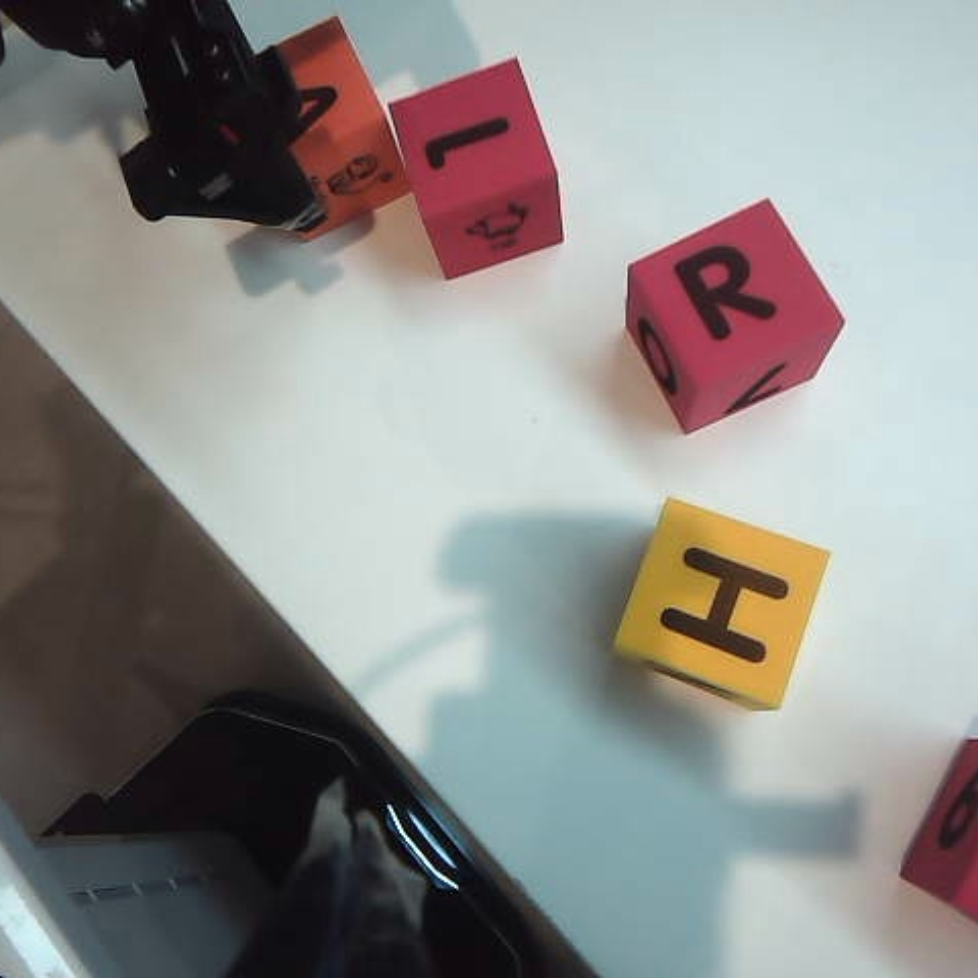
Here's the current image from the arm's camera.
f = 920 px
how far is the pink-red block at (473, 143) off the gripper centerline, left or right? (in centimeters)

1.6 right

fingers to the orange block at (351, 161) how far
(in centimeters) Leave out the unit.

30.5

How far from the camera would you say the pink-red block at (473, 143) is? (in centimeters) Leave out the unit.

33.0

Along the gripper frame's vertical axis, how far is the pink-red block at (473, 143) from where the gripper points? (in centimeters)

1.3 up

